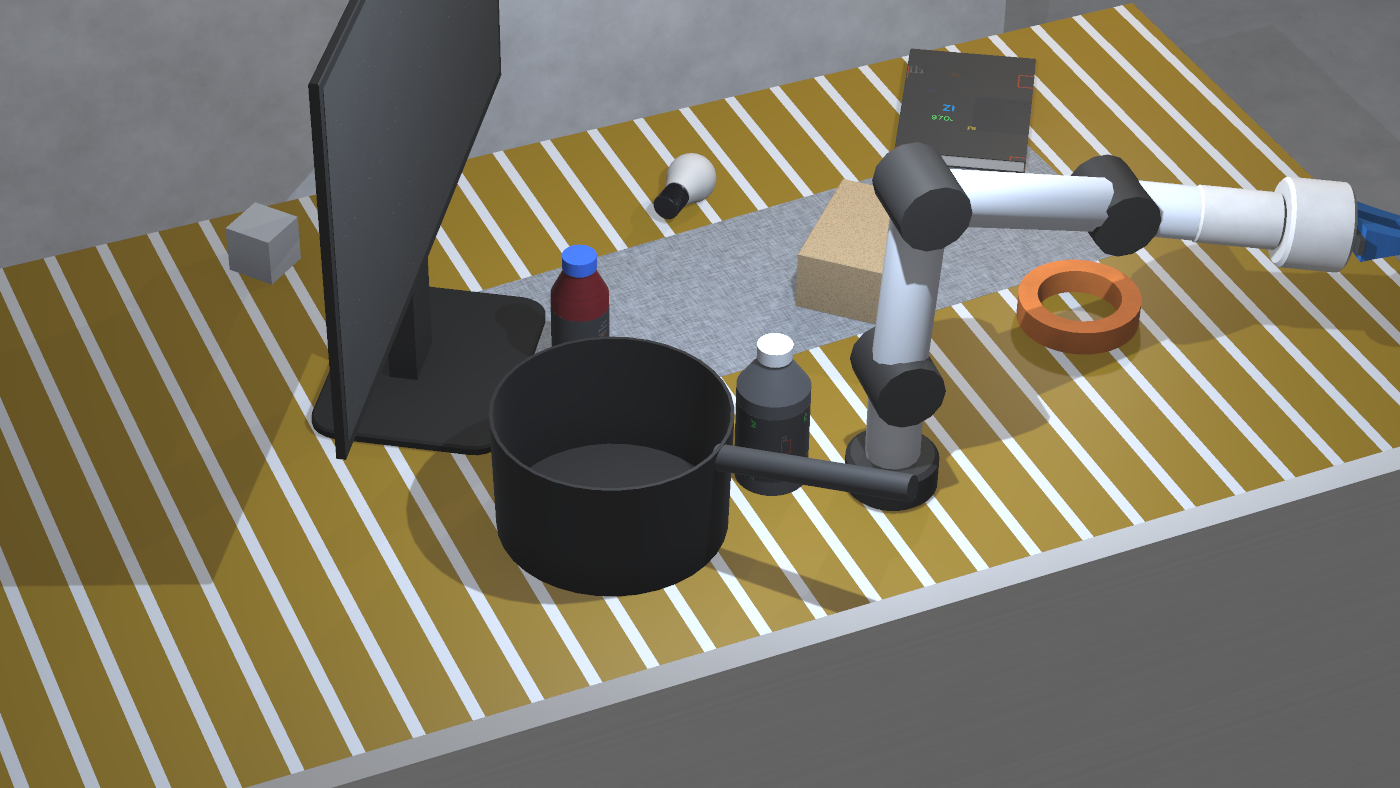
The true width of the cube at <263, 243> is 0.07 m.
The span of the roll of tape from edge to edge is 0.11 m.
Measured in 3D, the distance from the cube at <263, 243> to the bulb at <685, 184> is 0.40 m.
